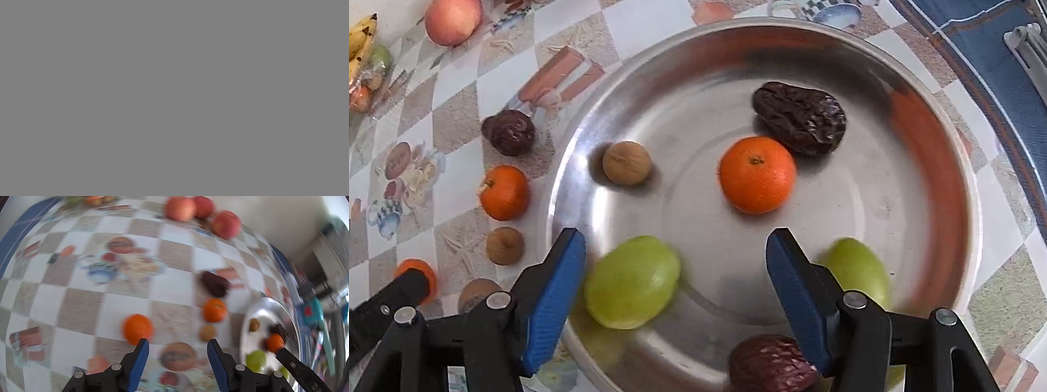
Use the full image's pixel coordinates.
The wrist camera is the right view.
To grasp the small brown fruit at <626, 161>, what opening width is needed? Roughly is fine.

29 mm

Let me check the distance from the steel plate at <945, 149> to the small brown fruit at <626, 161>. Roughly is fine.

176 mm

